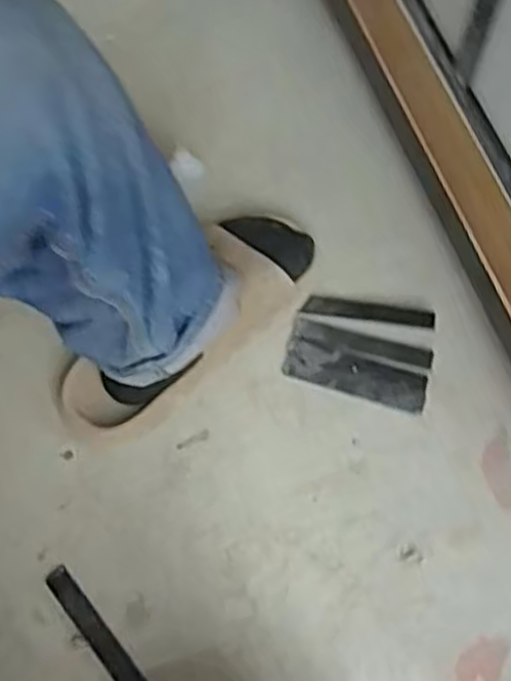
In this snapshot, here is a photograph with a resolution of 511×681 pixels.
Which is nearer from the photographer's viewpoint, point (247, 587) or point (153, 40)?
point (247, 587)

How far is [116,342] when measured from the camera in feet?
2.091

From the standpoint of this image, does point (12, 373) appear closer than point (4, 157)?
No

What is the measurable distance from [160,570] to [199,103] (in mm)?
505

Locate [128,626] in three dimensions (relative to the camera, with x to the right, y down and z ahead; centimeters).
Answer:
(-10.8, 24.5, 72.9)

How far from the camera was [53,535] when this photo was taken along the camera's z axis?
76.3 centimetres

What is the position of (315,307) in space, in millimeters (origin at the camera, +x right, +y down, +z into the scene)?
(64, -36, 808)

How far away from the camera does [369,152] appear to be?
87.1cm

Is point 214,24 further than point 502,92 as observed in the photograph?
Yes

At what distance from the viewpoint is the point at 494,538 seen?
0.745 m

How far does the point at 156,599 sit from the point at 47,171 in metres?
0.482

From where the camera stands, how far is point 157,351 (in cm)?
66.0

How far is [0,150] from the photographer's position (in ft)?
1.118

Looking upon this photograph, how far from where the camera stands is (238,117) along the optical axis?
89.5cm

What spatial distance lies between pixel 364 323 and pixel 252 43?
37.3 centimetres

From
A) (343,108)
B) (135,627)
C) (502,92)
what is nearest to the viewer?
(502,92)

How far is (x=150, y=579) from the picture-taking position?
0.743 m

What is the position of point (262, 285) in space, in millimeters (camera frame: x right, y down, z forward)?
(9, -57, 773)

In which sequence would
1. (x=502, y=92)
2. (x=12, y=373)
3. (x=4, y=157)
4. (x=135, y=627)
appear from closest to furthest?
(x=4, y=157) → (x=502, y=92) → (x=135, y=627) → (x=12, y=373)

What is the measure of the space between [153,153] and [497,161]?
301 millimetres

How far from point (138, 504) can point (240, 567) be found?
112mm

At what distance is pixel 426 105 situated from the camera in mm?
792

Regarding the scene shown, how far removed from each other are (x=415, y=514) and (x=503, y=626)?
12.0 cm
